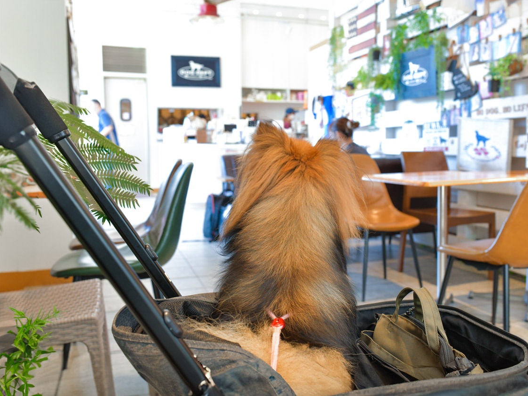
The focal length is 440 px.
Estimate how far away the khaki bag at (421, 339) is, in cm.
92.7
